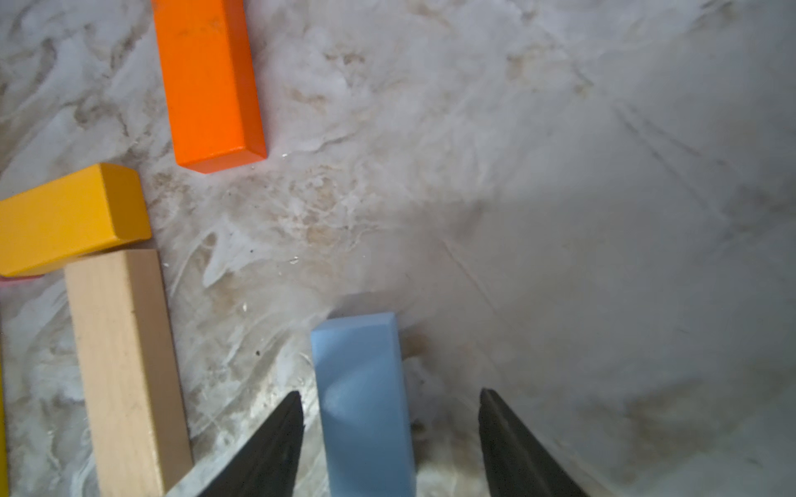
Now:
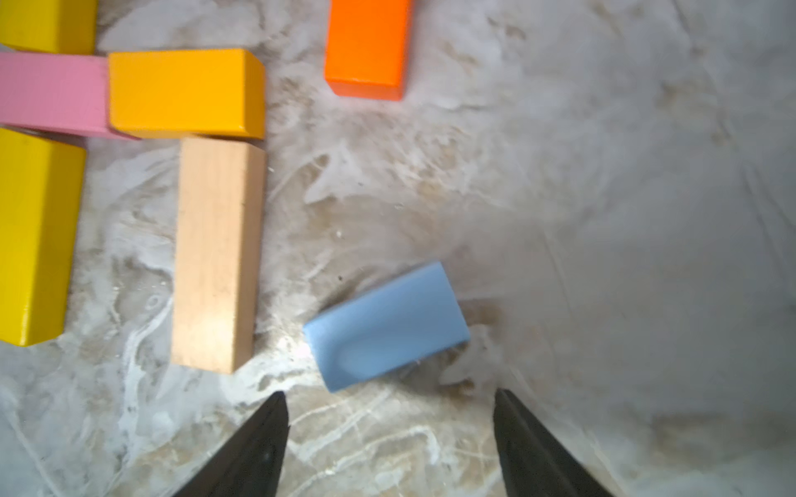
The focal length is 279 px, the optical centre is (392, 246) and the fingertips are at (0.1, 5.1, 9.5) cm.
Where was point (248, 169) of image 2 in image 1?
[130, 275]
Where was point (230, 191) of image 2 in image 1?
[117, 302]
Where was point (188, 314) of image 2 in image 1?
[107, 443]
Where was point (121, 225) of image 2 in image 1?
[42, 365]
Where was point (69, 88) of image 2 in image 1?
out of view
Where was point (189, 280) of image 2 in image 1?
[101, 406]
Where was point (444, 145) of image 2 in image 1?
[319, 186]
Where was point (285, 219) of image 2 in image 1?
[191, 309]
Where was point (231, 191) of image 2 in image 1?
[118, 302]
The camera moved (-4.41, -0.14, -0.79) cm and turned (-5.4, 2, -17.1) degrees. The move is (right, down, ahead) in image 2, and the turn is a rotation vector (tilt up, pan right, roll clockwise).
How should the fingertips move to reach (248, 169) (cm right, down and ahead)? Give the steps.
Same point in image 1: (130, 275)
Lens distortion: small
Corrected for the turn = (130, 275) rotated by (5.4, -2, 17.1) degrees = (116, 167)
Shift in x = 116 - 248 = -132 px
Pixels from centre = 116 - 392 = -276 px
Depth = (focal length * move right - pixels from centre * move ahead) / shift = (279 * (-4.41) - (-276) * (-0.79)) / (-132) = (-1230.39 - 218.04) / (-132) = -1448.43 / (-132) = 11.0 cm
Right of the camera ~ -5.7 cm
Down from the camera ~ -2.8 cm
From the fingertips = (right, down, depth) - fingertips = (-5.7, -2.8, 11.0) - (0.1, 5.1, 9.5) = (-5.8, -7.9, 1.5) cm
Between the fingers? no
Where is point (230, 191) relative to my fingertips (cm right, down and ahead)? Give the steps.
Same point in image 1: (117, 302)
Lens distortion: small
Corrected for the turn = (117, 302) rotated by (5.4, -2, 17.1) degrees = (97, 190)
Shift in x = 97 - 230 = -133 px
Pixels from centre = 97 - 392 = -295 px
Depth = (focal length * move right - pixels from centre * move ahead) / shift = (279 * (-4.41) - (-295) * (-0.79)) / (-133) = (-1230.39 - 233.05) / (-133) = -1463.44 / (-133) = 11.0 cm
Right of the camera ~ -6.4 cm
Down from the camera ~ -2.0 cm
From the fingertips = (right, down, depth) - fingertips = (-6.4, -2.0, 11.0) - (0.1, 5.1, 9.5) = (-6.5, -7.1, 1.5) cm
Between the fingers? no
